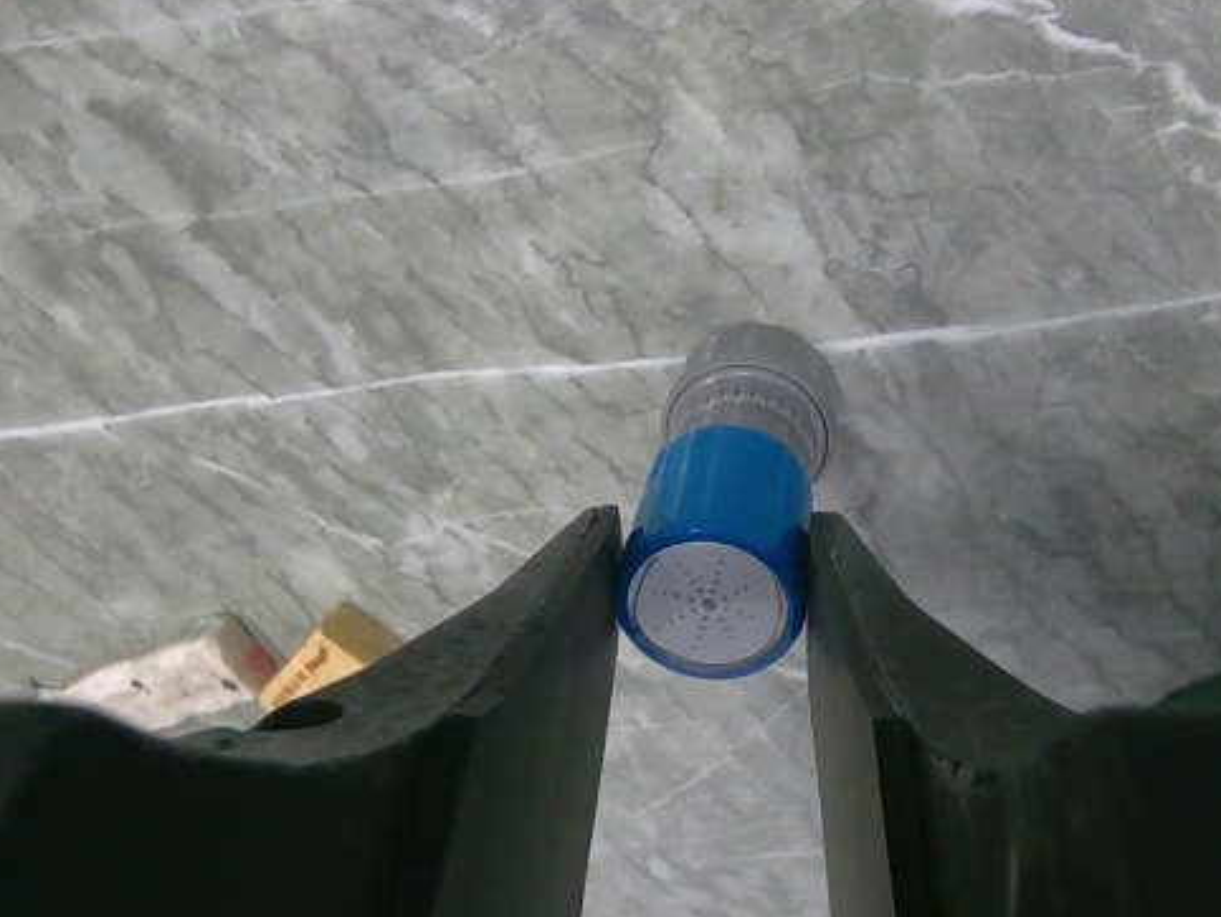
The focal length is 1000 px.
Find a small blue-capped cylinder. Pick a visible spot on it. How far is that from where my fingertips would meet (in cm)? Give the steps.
Where the fingertips would meet: at (710, 531), depth ≈ 14.9 cm
Small blue-capped cylinder: at (713, 571), depth ≈ 13.5 cm
Forward = object depth − fingertip depth = 13.5 − 14.9 = -1.4 cm
Right of the fingertips ≈ 0.1 cm
Down from the fingertips ≈ 0.4 cm
Straight-line distance = √(forward² + right² + down²) = √((-1.4)² + 0.1² + 0.4²) = 1.5 cm
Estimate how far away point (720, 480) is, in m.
0.143
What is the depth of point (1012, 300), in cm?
18.4
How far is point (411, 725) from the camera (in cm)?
7.1
